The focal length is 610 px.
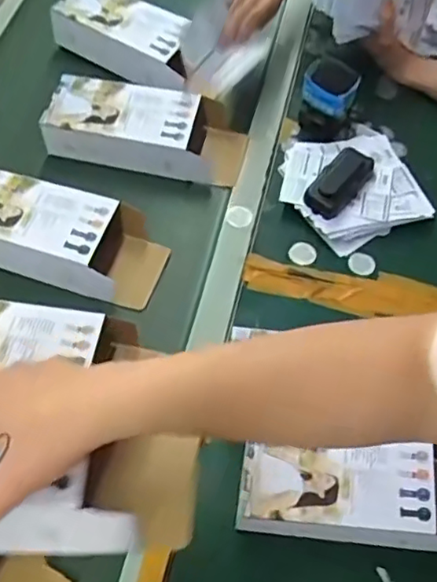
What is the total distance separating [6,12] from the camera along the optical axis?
3.566 feet

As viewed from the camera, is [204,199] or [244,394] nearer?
[244,394]

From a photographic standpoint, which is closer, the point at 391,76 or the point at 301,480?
the point at 301,480

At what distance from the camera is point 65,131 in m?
0.828

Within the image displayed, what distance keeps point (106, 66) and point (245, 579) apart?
756 mm

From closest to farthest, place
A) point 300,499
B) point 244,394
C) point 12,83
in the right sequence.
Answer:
point 244,394 → point 300,499 → point 12,83

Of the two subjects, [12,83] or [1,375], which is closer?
[1,375]

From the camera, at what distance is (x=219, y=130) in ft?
2.852

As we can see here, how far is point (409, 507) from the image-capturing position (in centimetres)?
55.8

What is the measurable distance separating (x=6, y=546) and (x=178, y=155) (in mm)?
545

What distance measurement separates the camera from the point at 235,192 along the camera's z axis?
2.743 feet

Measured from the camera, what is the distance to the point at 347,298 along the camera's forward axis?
2.454 feet

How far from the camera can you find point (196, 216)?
2.910ft

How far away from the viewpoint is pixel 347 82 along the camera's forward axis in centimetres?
85.6

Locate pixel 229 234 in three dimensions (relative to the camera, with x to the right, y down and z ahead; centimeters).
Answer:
(1.6, -7.4, 81.8)

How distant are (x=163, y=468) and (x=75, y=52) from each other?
735 mm

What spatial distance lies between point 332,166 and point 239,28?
307 millimetres

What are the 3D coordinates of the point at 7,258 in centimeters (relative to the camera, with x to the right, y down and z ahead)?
(-24.3, -3.6, 73.9)

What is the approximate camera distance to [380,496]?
0.564 m

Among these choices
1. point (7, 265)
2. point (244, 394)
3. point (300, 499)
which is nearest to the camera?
point (244, 394)

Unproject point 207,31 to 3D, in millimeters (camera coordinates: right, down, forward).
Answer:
(-12, -333, 823)

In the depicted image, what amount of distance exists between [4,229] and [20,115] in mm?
478

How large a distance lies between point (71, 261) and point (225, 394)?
15.80 inches
